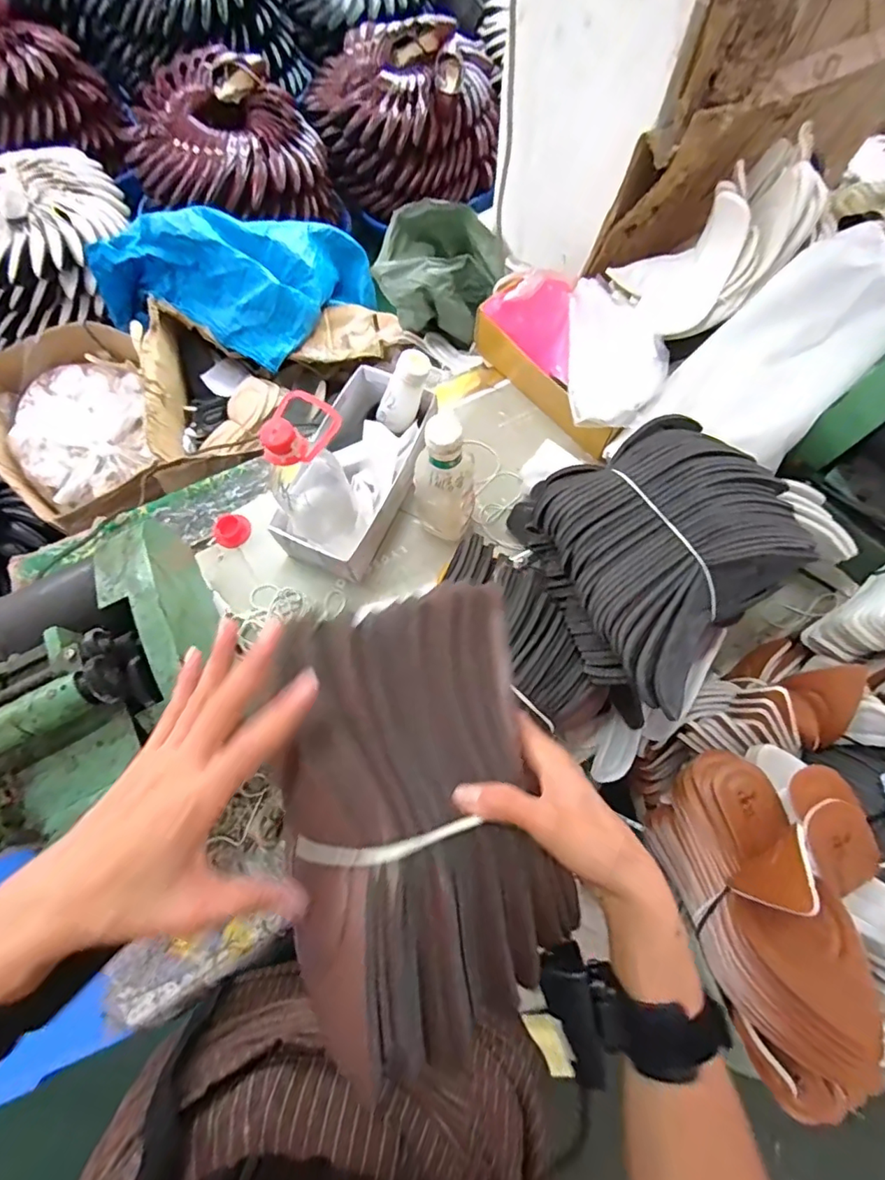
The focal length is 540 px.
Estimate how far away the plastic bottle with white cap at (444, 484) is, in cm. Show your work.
Edges: (444, 408), (444, 541)
Physical size: about 16.0 cm
Size in the image = 541 - 408 = 133 px
Distance from the camera = focal length * physical size / size in the image = 540 * 16.0 / 133 = 65.0 cm
